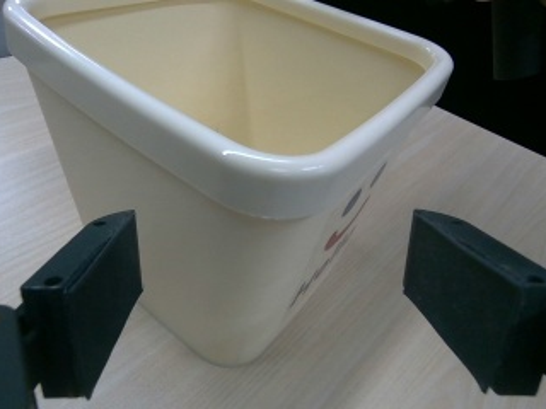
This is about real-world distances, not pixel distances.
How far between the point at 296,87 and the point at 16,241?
214mm

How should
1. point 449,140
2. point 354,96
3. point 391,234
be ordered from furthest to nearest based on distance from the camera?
point 449,140 > point 391,234 > point 354,96

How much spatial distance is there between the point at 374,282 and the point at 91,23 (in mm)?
234

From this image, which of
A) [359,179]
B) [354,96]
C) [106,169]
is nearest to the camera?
[359,179]

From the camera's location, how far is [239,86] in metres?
0.273

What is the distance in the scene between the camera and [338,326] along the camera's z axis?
0.769 feet

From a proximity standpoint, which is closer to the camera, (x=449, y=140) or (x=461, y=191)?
(x=461, y=191)

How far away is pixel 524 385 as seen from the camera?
7.2 centimetres

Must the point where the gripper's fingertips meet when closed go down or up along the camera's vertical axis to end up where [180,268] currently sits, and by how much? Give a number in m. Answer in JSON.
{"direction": "down", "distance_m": 0.021}

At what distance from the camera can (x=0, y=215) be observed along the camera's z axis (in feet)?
0.802

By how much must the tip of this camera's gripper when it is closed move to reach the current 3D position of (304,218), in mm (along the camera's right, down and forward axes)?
(9, -2, 9)

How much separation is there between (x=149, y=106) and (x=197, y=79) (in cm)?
16.0

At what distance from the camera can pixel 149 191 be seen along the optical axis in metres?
0.139

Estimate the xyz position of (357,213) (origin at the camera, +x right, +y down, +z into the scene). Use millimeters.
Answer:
(43, 5, 194)

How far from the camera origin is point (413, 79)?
0.200 metres

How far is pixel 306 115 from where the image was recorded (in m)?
0.256

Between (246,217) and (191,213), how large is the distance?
2.4 centimetres

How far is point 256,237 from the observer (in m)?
0.123

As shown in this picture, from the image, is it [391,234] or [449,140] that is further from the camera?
[449,140]

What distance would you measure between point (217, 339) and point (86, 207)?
0.331 feet

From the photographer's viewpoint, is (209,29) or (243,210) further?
(209,29)

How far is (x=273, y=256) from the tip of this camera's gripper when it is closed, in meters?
0.024

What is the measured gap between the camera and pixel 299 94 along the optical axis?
0.251 meters

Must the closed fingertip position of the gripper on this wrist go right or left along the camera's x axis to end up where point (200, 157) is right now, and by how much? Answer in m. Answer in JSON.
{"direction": "left", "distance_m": 0.021}

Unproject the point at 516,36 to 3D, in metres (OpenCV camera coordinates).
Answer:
(0.144, -0.100, 0.230)

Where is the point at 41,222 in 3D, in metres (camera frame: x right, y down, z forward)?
(-0.163, 0.013, 0.247)
